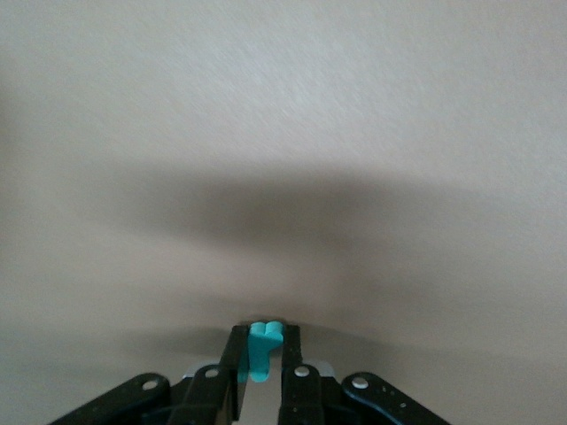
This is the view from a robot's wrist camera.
> Is the small teal foam letter at [259, 350] less than 300 millimetres from the camera?
Yes.
> How far back from the lens is point [239, 392]?
136 millimetres.
> Is point [145, 310] or point [436, 19] the nearer one?
Point [436, 19].
> Estimate, in the real 3D scene, the distance from point [319, 351] to the small teal foam letter at [259, 350].
31 millimetres.
> How far is point [361, 315] from where the picture was taken?
159 millimetres.
> please estimate depth for point [240, 141]
144 millimetres.
> Guess how far point [155, 239] is from the lens.
154 millimetres.
